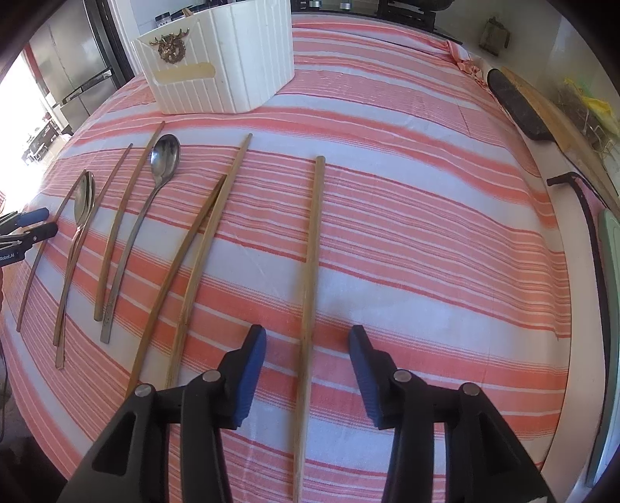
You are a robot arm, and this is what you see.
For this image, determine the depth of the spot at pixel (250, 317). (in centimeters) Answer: 12.8
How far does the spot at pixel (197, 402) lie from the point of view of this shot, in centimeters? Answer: 6.2
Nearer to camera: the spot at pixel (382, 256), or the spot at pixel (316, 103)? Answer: spot at pixel (382, 256)
